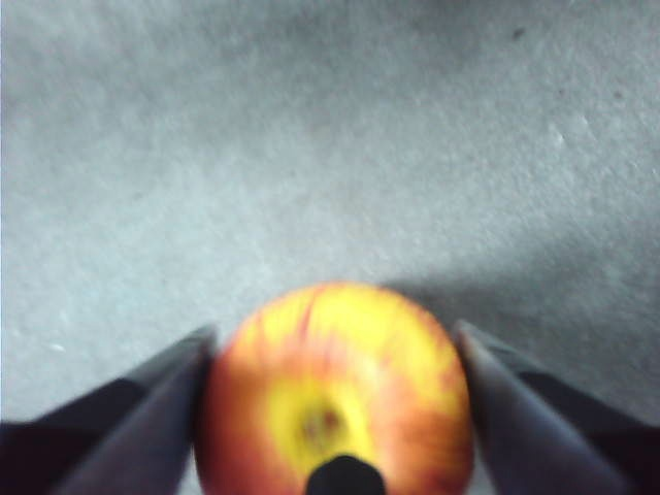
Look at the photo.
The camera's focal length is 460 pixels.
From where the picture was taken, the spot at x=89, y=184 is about 17.6 cm away.
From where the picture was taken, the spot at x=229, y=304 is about 16.4 cm away.
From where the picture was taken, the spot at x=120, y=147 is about 17.6 cm away.
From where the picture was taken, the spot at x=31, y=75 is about 18.5 cm away.
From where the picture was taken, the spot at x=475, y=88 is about 16.5 cm away.
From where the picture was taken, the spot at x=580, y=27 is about 16.4 cm away.
